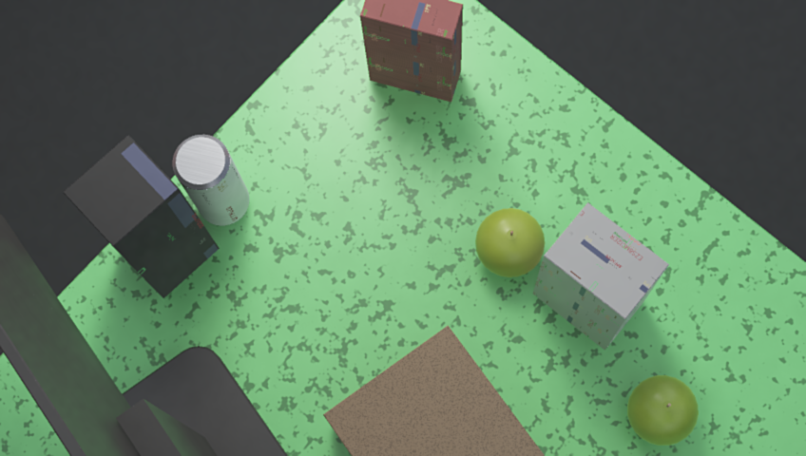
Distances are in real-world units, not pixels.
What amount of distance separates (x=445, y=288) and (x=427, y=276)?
2.1cm

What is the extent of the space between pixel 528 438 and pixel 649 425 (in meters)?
0.12

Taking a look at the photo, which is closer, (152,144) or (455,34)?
(455,34)

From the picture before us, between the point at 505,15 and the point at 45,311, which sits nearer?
the point at 45,311

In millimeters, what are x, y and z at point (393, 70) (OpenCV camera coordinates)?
(-10, -156, 1340)

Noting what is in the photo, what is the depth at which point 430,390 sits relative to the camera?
120.8cm

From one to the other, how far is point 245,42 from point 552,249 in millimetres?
1340

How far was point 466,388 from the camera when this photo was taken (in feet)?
3.96

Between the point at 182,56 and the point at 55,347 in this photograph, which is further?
the point at 182,56

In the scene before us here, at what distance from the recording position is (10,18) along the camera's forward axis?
7.961 feet

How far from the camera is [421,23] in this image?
48.25 inches

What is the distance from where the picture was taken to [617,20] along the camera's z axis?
7.837 ft

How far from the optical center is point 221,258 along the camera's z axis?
1.34m

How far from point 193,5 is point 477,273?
1.26m

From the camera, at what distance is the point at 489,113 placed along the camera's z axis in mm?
1374

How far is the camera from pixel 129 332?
4.352 ft

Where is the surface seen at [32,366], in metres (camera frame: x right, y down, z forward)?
(-0.233, 0.087, 0.848)

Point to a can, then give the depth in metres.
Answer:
[211,180], 1.224 metres
